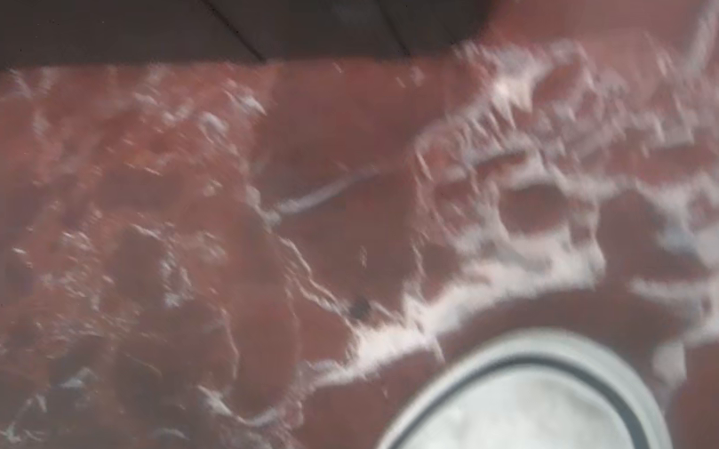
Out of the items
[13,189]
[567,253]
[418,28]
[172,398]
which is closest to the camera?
[567,253]

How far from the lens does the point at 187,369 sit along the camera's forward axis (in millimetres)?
252

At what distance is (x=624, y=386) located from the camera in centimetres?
15.8

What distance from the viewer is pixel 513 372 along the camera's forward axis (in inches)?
6.50

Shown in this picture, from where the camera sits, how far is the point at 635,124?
0.212m

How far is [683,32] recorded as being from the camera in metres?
0.215

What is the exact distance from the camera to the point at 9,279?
310 millimetres

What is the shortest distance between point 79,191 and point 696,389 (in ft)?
0.933

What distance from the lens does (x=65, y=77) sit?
0.339 m

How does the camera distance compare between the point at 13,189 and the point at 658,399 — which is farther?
the point at 13,189

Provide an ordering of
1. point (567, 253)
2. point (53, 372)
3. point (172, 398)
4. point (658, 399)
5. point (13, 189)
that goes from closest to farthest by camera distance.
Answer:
point (658, 399), point (567, 253), point (172, 398), point (53, 372), point (13, 189)

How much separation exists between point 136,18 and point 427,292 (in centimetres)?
16.3

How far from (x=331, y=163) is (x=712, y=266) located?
5.67 inches

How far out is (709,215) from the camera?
0.635 ft

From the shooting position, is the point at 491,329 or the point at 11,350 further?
the point at 11,350

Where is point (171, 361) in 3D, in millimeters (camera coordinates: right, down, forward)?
(-82, 56, 256)

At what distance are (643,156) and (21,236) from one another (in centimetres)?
29.6

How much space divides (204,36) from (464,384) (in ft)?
0.592

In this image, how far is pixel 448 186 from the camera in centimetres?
23.1

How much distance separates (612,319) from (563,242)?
0.030m

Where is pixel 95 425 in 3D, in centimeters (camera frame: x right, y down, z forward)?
(-11.8, 8.4, 26.2)

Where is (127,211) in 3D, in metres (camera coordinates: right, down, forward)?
(-0.112, -0.005, 0.292)

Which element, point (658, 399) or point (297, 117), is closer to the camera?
point (658, 399)
